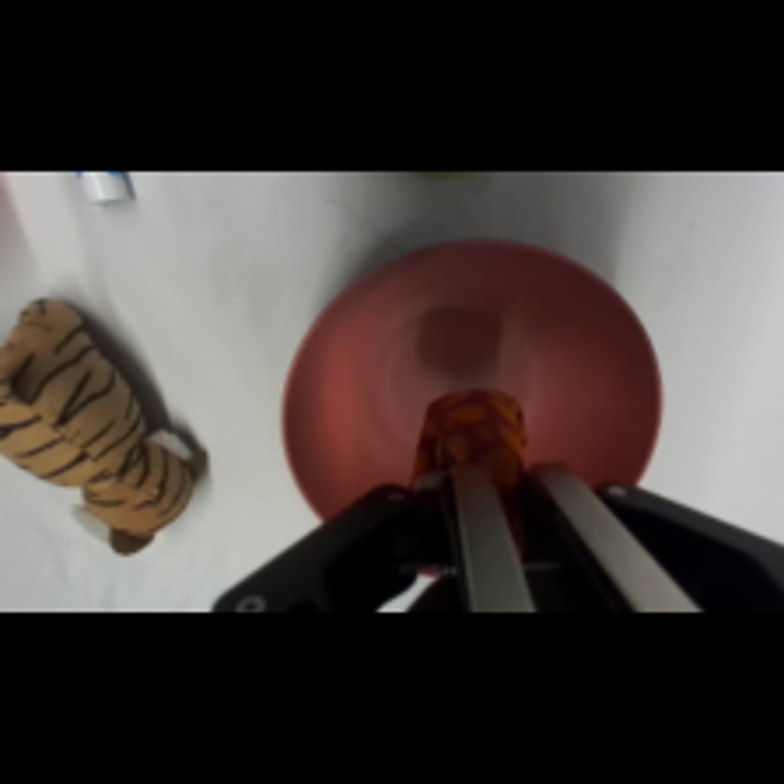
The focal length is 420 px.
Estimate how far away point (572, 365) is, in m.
0.22
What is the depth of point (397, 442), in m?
0.26
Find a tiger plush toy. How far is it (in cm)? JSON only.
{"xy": [470, 421], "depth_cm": 13.9}
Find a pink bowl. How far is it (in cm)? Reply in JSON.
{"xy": [351, 393], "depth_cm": 23.6}
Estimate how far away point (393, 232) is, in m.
0.22
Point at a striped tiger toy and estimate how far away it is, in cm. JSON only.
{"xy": [89, 439], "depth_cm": 20.4}
